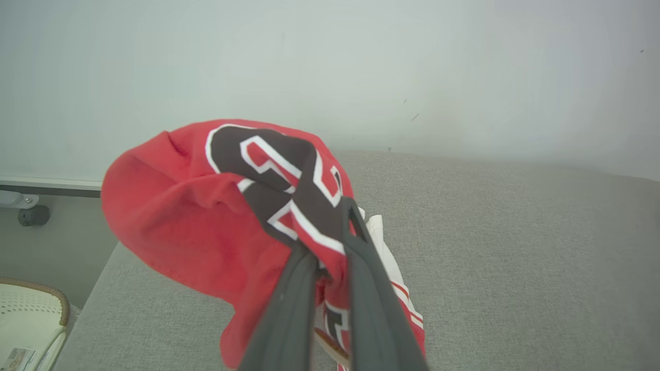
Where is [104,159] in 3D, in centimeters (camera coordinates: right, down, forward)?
(-46.5, -7.4, 49.3)

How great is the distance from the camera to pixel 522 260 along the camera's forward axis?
0.958 feet

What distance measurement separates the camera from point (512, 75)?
16.57 inches

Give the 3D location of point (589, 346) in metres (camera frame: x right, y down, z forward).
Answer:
(0.268, 0.157, 0.240)

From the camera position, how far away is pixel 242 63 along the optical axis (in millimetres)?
378

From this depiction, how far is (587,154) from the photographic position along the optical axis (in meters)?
0.569

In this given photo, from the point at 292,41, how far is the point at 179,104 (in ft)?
0.727

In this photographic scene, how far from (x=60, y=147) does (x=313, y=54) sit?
0.528m

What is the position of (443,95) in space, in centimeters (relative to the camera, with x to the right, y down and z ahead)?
(20.0, -17.9, 44.2)

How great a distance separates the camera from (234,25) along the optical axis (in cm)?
33.9

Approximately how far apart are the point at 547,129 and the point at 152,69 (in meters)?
0.746

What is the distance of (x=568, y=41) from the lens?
38.1 centimetres

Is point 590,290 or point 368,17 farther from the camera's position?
point 368,17

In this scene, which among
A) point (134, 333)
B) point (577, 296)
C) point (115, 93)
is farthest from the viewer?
point (115, 93)

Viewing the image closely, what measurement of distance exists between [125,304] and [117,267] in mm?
45

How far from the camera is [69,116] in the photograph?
41.4 cm

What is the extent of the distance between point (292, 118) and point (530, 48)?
0.410 meters

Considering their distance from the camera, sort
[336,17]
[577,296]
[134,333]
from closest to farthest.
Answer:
[134,333] → [577,296] → [336,17]

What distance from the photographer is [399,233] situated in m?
0.300

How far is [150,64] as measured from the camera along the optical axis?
1.200 feet

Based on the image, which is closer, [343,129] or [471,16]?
[471,16]

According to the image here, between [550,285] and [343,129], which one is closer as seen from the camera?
[550,285]

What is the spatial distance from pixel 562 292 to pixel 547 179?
20.8cm
